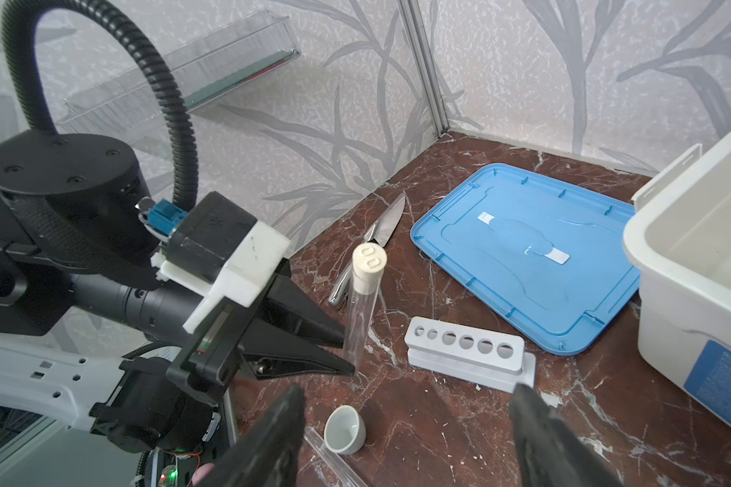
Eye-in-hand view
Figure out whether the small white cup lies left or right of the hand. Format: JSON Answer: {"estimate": "left"}
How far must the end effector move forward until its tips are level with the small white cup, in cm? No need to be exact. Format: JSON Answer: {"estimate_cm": 15}
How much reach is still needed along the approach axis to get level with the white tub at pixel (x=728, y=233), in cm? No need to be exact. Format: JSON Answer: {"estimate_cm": 21}
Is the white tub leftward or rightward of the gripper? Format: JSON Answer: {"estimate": "right"}
